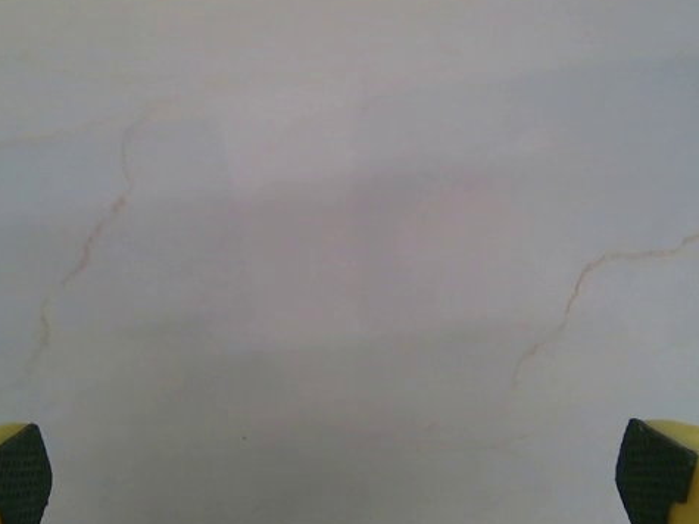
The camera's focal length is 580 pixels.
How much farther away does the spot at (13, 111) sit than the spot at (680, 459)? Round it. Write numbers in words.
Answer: Twenty-four centimetres.
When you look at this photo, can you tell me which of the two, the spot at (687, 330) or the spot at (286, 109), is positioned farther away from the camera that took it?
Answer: The spot at (286, 109).
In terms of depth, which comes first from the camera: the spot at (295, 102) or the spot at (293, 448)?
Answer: The spot at (293, 448).
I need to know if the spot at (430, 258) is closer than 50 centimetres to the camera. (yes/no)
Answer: Yes.
